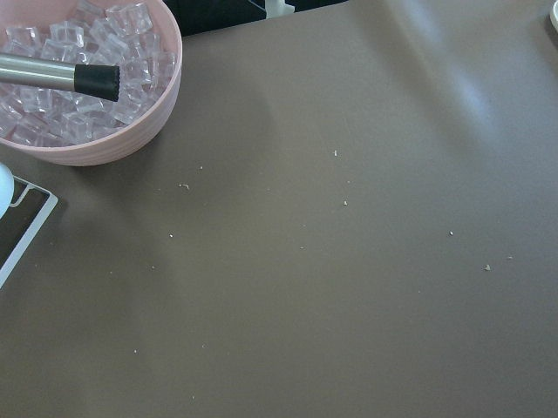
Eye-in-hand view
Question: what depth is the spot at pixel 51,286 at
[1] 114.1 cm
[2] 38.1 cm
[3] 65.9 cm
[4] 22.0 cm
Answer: [2]

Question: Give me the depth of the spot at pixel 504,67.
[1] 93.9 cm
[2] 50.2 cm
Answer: [2]

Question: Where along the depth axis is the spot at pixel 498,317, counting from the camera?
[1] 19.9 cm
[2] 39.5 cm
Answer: [2]

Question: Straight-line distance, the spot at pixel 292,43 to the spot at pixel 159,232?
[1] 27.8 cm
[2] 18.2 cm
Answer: [1]

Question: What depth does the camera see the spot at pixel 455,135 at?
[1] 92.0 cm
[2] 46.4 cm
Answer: [2]

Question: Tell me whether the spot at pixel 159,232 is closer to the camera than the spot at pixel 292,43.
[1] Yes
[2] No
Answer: [1]

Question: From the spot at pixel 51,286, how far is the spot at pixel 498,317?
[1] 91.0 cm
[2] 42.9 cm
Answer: [2]

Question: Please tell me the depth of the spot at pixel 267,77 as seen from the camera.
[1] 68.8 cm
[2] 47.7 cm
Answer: [2]

